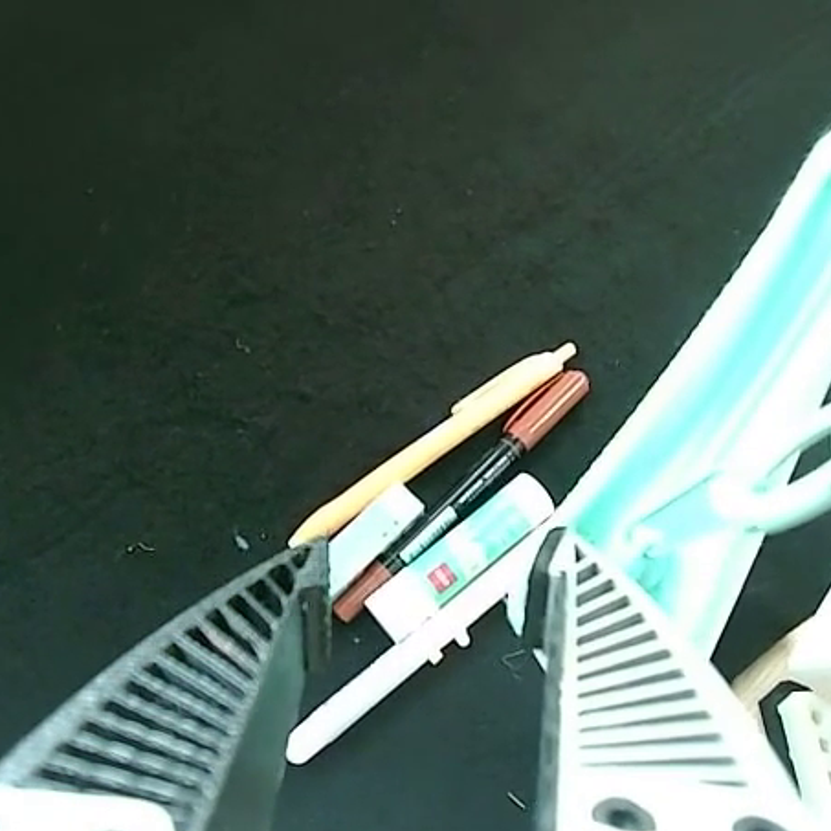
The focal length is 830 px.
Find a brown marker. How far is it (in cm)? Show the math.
Position in the image: (549, 402)
Edge pixels: (338, 615), (581, 372)
Size in the image = √((581 − 338)² + (615 − 372)²) = 344 px
Real size ≈ 12.9 cm
Depth = focal length × real size ÷ size in the image = 830 × 12.9 ÷ 344 = 31.1 cm
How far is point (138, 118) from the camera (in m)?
0.339
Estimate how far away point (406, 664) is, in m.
0.297
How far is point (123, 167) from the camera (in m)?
0.335
